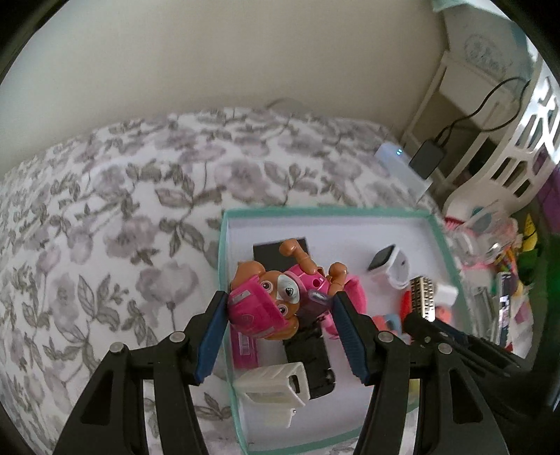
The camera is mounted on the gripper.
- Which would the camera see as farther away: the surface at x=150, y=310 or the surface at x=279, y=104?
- I think the surface at x=279, y=104.
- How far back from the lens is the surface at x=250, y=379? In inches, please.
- Depth: 5.3 inches.
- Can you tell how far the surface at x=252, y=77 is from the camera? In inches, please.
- Approximately 13.5 inches.
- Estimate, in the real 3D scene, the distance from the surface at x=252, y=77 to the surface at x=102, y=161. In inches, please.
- Approximately 13.0 inches.
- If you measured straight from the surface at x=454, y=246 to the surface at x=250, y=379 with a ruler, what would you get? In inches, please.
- Around 14.4 inches, point to point.
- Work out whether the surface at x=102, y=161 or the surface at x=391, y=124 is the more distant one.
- That would be the surface at x=391, y=124.
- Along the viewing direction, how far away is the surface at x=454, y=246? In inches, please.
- Approximately 11.0 inches.
